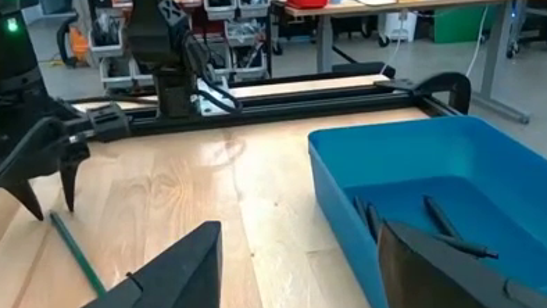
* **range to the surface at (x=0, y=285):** 35.8 centimetres
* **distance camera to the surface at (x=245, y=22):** 217.2 centimetres
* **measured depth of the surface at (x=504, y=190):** 43.0 centimetres
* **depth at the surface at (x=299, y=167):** 52.9 centimetres
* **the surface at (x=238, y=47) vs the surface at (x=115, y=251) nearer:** the surface at (x=115, y=251)
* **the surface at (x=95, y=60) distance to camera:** 224.3 centimetres
